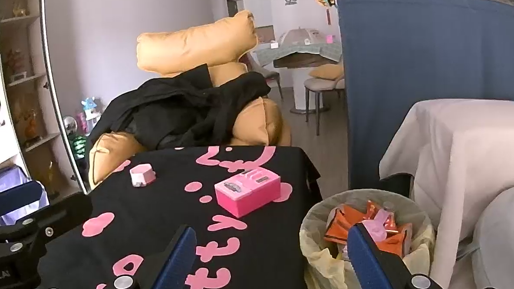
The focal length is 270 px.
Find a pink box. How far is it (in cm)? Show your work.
Position in the image: (248, 191)
Edge pixels: (219, 204), (278, 176)
Apparent span = sqrt((278 - 219)^2 + (204 - 176)^2) = 65 px
True span: about 12.5 cm
Depth = focal length * true span / apparent span = 270 * 12.5 / 65 = 51.9 cm
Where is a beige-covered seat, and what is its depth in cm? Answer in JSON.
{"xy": [219, 44], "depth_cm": 121.7}
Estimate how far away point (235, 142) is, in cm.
90.0
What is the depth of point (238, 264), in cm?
37.1
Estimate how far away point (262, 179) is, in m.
0.506
